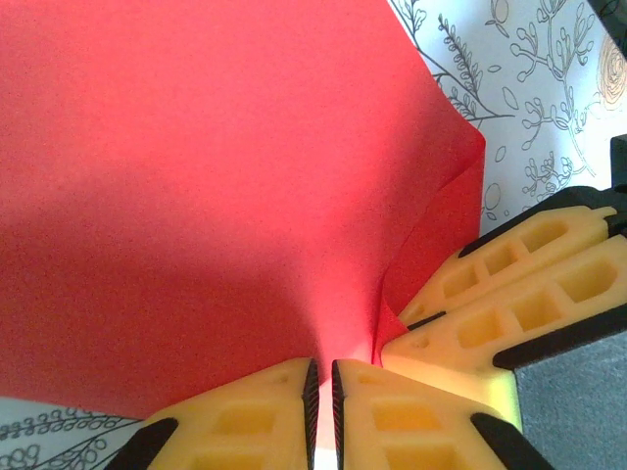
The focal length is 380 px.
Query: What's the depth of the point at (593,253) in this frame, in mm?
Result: 79mm.
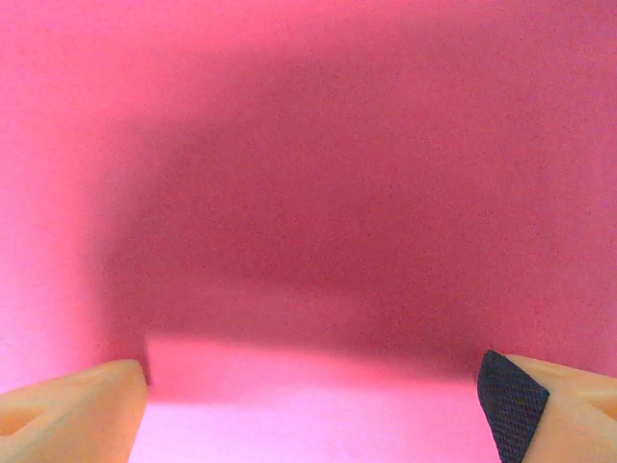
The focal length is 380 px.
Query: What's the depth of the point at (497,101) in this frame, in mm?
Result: 83mm.
